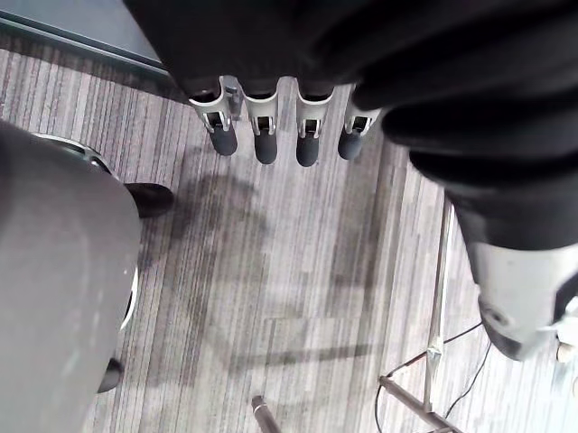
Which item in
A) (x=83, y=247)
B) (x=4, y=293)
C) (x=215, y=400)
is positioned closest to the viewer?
(x=4, y=293)

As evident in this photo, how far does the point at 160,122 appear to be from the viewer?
0.542 metres

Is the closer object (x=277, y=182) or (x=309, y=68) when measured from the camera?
(x=309, y=68)

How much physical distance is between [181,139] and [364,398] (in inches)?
31.99

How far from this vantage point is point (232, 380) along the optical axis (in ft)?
2.027

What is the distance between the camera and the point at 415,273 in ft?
2.736

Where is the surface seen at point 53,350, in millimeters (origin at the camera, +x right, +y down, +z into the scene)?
(-131, 67, 146)

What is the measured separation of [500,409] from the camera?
39.19 inches

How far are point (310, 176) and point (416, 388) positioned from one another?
0.730m

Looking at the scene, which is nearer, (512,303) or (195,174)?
(512,303)

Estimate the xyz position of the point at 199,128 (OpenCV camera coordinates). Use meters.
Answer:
(-0.205, -0.199, 0.572)

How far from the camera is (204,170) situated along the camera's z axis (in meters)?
0.579

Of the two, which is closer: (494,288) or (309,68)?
(309,68)

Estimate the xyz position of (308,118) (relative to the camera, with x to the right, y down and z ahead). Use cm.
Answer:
(0.5, -5.5, 14.4)

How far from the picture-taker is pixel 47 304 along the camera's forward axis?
13.7 cm

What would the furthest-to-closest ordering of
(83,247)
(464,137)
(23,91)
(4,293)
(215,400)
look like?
(215,400) > (23,91) > (83,247) > (4,293) > (464,137)

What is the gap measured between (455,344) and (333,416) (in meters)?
0.464

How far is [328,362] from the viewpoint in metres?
0.721

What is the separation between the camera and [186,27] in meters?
0.064

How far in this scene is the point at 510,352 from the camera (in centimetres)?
12.1

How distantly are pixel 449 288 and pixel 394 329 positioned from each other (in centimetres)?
24.6

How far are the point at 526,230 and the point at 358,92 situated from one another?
0.194 ft

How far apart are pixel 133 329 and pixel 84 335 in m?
0.444
